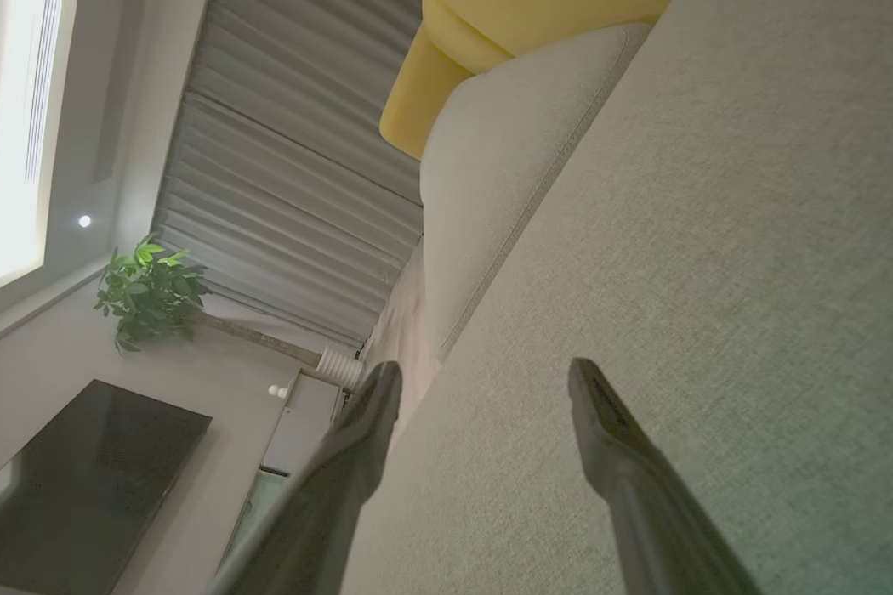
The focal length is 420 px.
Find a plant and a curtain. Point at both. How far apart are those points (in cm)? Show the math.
Plant: pixel (147, 290), depth ≈ 294.4 cm
Curtain: pixel (291, 196), depth ≈ 354.2 cm
Offset across the image ≈ 116.2 cm
Depth offset = 354.2 - 294.4 = 59.8 cm
Distance = √(offset across the image² + depth offset²) = √(116.2² + 59.8²) = 130.7 cm
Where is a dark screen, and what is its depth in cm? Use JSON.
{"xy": [71, 484], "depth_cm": 200.9}
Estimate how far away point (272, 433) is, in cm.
257.5
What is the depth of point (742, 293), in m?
0.158
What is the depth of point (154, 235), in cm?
352.1
